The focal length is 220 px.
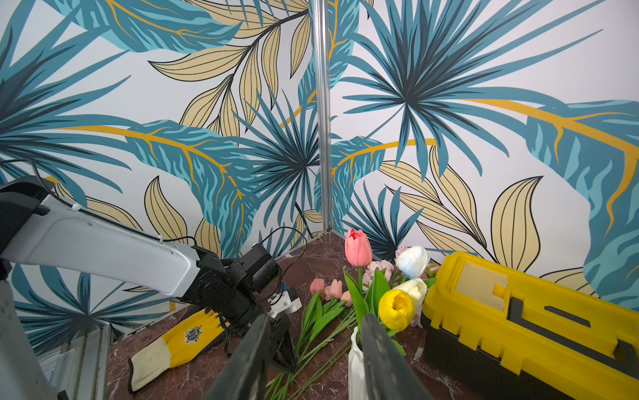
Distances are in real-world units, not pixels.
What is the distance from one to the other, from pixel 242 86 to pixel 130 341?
2.172ft

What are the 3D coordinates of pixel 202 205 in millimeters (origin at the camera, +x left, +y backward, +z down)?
(319, -643, 23)

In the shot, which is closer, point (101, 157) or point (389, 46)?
point (101, 157)

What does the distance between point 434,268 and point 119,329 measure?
2.718 ft

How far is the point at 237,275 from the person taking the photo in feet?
1.266

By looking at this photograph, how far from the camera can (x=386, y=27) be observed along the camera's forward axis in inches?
22.07

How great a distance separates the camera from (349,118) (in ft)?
2.395

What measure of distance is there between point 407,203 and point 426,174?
0.324ft

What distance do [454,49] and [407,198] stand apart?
34.0cm

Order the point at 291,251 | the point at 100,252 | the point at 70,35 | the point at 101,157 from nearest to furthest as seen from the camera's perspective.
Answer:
1. the point at 100,252
2. the point at 70,35
3. the point at 101,157
4. the point at 291,251

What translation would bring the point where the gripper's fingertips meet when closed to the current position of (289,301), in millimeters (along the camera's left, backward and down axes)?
(54, -389, 159)

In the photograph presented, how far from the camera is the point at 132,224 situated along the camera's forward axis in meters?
0.555

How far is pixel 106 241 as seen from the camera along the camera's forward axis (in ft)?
0.847

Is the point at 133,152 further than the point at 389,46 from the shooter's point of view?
No

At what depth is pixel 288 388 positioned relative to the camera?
1.441 feet

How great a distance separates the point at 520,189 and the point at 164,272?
0.632 meters

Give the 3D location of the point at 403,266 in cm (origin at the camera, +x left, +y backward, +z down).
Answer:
(-11.7, -29.2, 8.4)

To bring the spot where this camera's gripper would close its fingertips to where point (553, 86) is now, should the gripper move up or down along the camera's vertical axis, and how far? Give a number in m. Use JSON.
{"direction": "up", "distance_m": 0.221}

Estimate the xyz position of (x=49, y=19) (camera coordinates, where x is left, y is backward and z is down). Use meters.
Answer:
(0.464, -0.392, -0.289)

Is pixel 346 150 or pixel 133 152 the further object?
pixel 346 150

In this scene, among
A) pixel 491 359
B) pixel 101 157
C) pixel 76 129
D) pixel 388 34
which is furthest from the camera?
pixel 388 34

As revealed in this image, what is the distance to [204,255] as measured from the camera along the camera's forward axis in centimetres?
36.2

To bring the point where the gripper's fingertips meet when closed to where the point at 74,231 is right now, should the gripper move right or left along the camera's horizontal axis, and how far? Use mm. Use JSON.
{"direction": "left", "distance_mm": 256}

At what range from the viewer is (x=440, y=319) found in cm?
38.9

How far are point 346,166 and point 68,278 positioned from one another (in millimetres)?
785

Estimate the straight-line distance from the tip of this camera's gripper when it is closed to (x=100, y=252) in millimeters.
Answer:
294

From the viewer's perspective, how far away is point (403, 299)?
0.219 m
